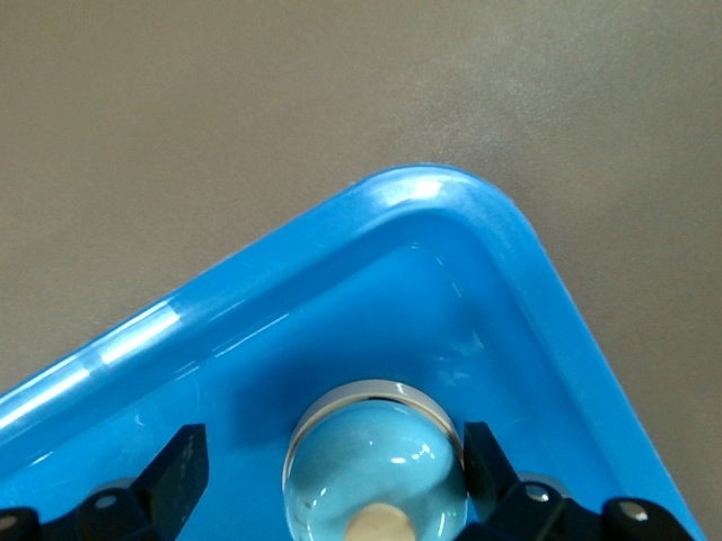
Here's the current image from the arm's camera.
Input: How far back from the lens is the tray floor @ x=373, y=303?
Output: 15.7 cm
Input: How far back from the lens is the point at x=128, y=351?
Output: 12.5 cm
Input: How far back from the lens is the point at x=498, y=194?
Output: 12.7 cm
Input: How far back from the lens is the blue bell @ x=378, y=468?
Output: 12.3 cm
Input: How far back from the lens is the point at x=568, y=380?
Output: 13.0 cm
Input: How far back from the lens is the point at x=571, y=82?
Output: 15.7 cm
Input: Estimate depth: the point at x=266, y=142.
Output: 15.8 cm
